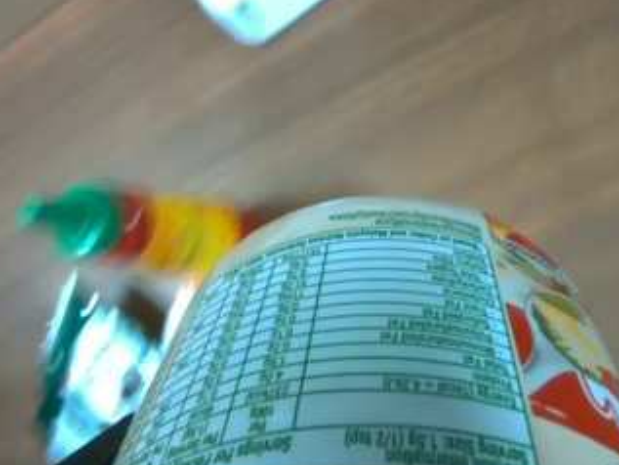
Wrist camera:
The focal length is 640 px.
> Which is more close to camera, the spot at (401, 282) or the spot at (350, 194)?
The spot at (401, 282)
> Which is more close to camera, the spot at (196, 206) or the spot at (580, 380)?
The spot at (580, 380)
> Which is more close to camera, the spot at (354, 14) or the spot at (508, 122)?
The spot at (508, 122)
